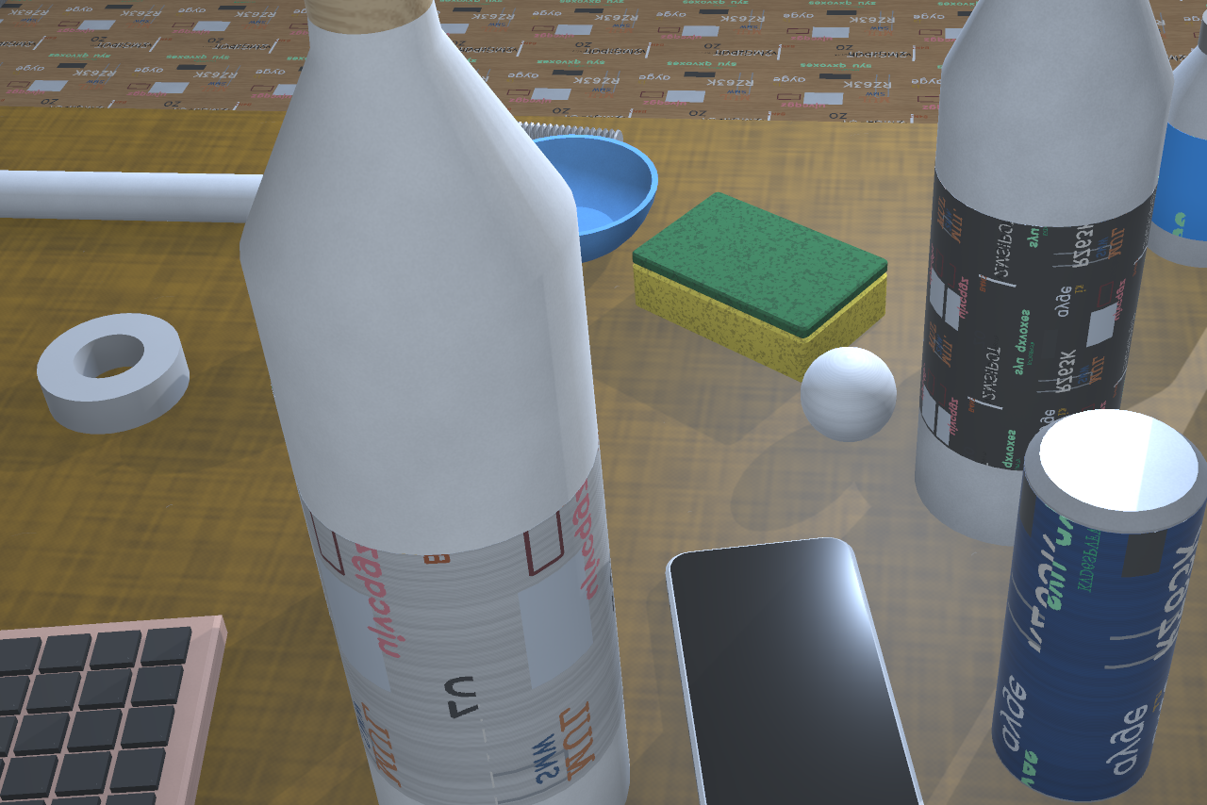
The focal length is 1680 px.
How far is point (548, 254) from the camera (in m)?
0.417
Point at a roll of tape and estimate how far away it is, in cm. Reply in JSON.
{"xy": [119, 392], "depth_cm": 73.7}
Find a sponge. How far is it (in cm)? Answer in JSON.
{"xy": [760, 284], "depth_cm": 74.4}
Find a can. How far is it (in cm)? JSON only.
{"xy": [1095, 600], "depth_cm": 49.5}
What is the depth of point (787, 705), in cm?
59.1
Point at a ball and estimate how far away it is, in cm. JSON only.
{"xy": [848, 394], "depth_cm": 68.0}
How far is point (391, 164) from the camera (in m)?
0.395
